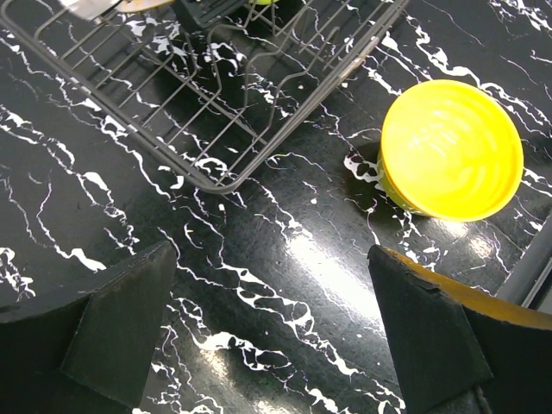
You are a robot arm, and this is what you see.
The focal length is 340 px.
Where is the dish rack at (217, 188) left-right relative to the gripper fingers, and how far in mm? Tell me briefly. Just about 56 mm to the left.
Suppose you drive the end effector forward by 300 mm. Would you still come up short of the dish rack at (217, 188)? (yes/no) No.
